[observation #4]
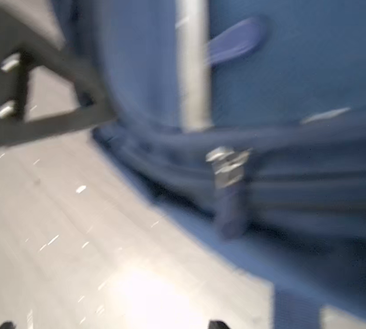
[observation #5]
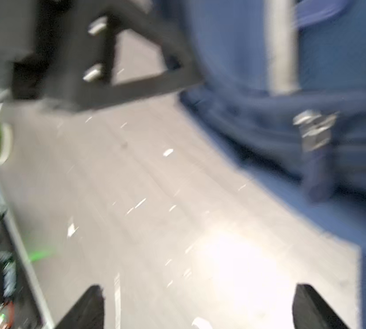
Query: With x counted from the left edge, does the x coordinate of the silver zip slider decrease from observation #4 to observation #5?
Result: No.
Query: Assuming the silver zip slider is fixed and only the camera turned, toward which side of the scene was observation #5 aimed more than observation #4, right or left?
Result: Left.
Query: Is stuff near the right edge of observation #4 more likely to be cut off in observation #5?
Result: Yes.
